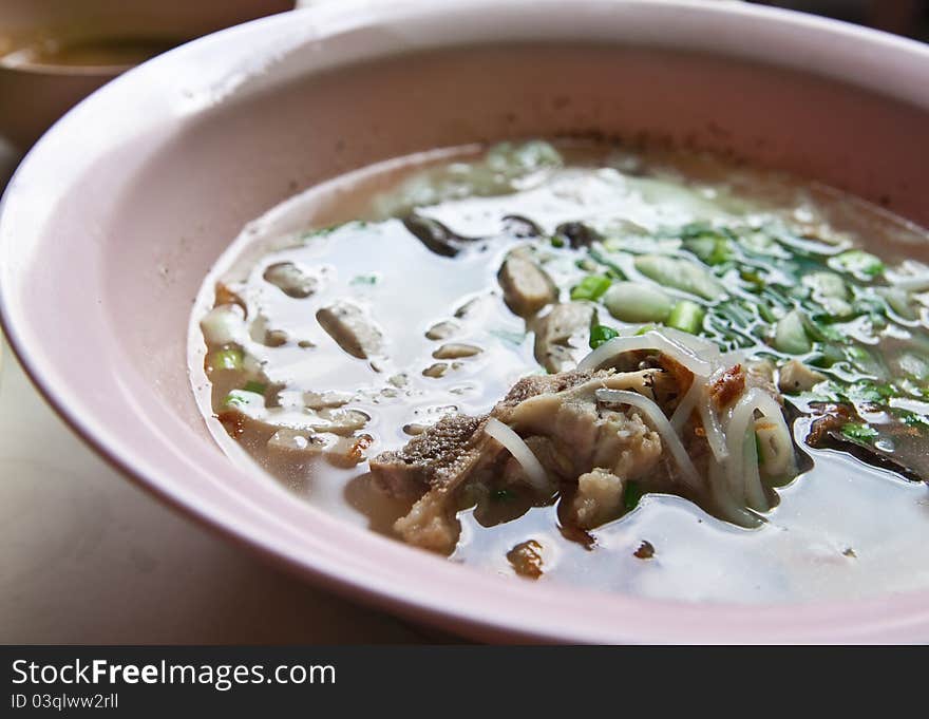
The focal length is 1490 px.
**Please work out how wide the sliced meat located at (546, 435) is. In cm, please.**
2.6 cm.

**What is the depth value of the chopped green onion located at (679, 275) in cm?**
32.6 cm.

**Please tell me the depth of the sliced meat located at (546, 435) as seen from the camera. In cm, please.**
26.7 cm.

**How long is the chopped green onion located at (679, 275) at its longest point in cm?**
2.1 cm.

